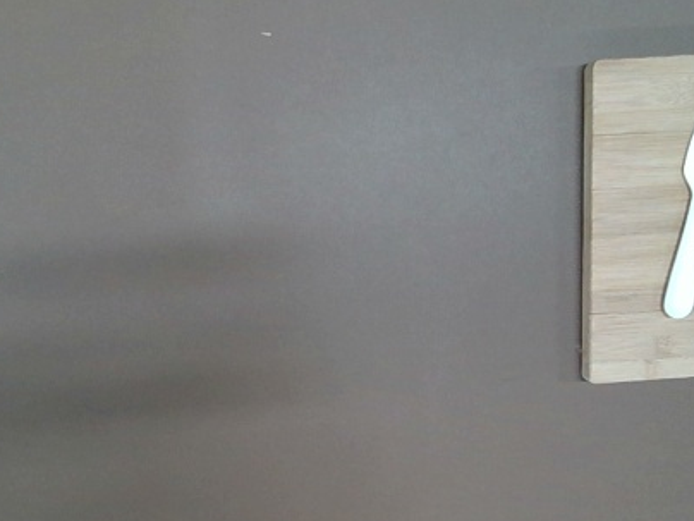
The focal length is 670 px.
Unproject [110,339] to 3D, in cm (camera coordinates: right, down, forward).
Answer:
(-17.8, 6.0, 49.5)

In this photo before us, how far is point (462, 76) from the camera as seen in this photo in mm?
493

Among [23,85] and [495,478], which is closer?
[23,85]

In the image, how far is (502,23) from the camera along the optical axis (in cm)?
49.1

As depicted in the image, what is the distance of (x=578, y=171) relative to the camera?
1.655 ft

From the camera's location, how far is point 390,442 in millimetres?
517

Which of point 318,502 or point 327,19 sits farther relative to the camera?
point 318,502

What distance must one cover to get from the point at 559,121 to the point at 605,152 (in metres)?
0.040

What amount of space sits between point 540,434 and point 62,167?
0.416 m

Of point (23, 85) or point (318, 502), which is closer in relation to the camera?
point (23, 85)

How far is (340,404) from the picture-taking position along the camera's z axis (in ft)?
1.677

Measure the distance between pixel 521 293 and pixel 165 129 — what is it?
29.0 cm

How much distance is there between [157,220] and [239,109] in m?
0.100

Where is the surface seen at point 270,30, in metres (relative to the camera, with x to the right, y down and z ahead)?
(-0.054, -0.160, 0.481)

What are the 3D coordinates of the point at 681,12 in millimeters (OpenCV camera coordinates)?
(241, -177, 498)

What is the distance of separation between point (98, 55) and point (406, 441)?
1.191 feet

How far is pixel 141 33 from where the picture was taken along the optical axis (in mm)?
476

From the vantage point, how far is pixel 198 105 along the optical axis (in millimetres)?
483

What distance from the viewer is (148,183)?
0.486 metres

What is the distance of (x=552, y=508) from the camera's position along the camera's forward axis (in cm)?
53.1

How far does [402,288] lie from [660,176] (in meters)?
0.205
